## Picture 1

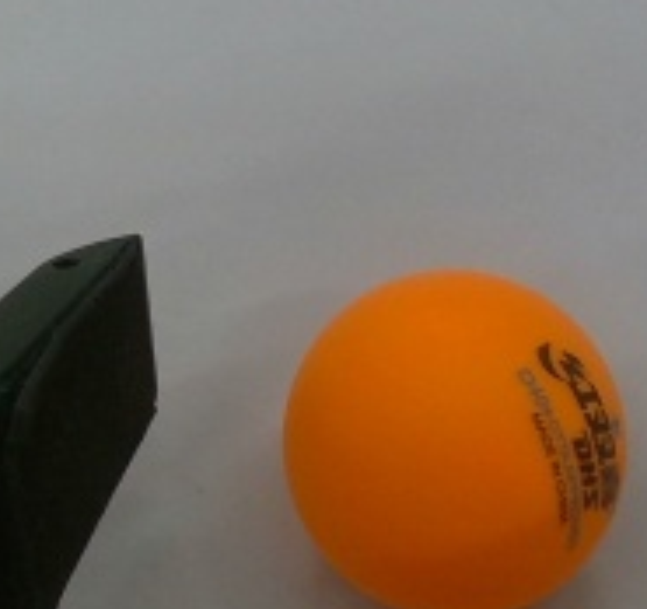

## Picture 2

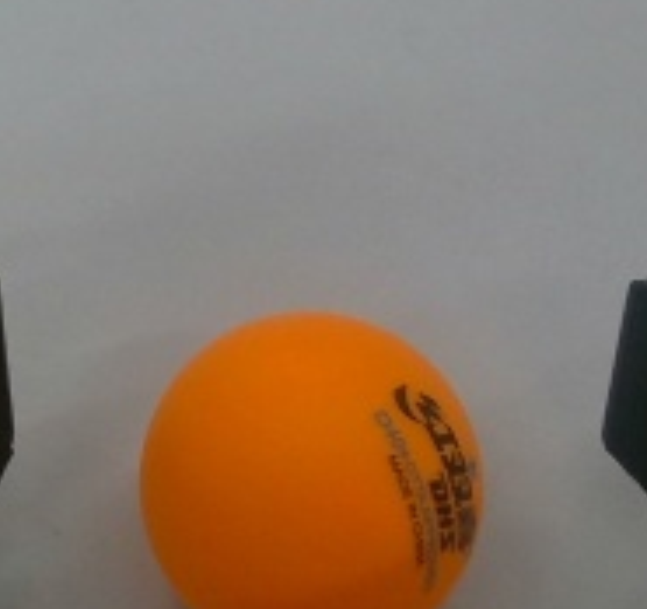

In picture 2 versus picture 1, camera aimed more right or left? Right
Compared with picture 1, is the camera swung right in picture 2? Yes
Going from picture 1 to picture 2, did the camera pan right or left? Right
